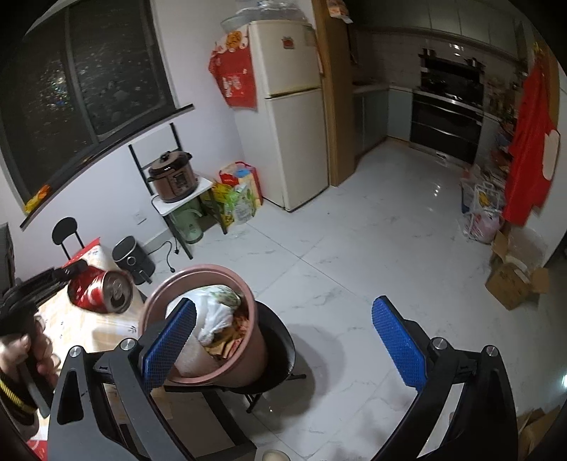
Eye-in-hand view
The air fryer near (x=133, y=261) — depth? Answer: Around 126.0 cm.
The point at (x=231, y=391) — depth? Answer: Around 47.7 cm.
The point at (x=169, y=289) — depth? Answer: Around 43.9 cm.
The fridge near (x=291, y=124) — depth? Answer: Around 125.9 cm.
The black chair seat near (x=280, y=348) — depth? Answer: Around 55.5 cm.
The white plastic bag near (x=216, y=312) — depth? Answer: Around 37.0 cm.
